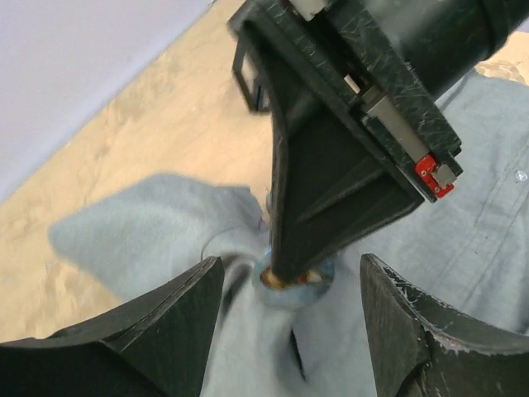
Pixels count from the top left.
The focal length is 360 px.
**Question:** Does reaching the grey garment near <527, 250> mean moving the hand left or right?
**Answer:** I'm going with right.

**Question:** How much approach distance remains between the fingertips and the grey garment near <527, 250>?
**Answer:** Estimated 96 mm.

